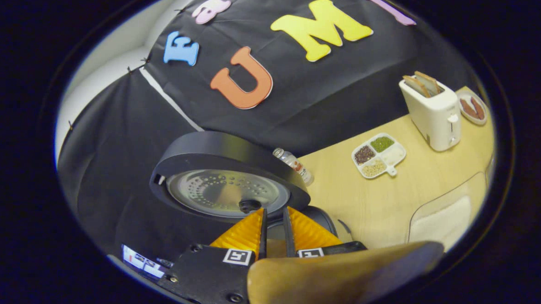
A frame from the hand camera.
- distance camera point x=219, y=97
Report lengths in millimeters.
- Roughly 666 mm from the viewpoint.
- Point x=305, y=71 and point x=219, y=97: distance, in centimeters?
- Around 43.1 cm, point to point.
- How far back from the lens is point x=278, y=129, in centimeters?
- Maybe 70.5 cm.
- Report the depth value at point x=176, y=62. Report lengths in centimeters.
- Estimated at 55.9 cm.
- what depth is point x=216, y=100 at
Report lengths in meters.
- I'd say 0.676 m.
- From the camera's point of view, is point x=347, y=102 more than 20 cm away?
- yes
